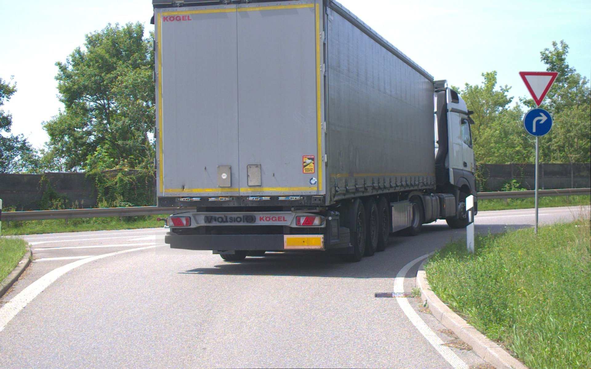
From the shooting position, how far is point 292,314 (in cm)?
1109

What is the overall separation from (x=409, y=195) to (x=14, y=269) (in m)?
11.7

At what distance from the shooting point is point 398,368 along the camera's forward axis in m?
7.97

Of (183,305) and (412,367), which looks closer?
(412,367)

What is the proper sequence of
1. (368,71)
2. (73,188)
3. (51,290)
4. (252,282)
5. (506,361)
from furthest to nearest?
(73,188) → (368,71) → (252,282) → (51,290) → (506,361)

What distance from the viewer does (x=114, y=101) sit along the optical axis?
51.0 meters

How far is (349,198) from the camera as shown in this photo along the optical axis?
15.0 m

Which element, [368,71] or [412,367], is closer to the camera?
[412,367]

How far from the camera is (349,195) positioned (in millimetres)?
15432

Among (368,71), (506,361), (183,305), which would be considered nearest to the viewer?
(506,361)

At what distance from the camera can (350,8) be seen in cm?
1448

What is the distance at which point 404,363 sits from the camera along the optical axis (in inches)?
324

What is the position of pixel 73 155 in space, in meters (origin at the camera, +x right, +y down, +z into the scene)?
(-10.75, -1.23, 51.51)

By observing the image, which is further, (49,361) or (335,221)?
(335,221)

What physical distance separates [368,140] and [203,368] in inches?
364

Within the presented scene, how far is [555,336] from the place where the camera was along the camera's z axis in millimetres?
8317

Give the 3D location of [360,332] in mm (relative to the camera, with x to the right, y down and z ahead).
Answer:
(629, 1411, 9833)

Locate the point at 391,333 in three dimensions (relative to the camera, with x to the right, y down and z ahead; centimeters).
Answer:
(91, 141, 978)

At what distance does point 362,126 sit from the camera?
16438 mm

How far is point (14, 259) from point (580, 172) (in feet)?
129

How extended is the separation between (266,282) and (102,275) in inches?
104

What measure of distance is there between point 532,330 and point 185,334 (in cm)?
318

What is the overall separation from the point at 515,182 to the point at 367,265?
32.6 meters
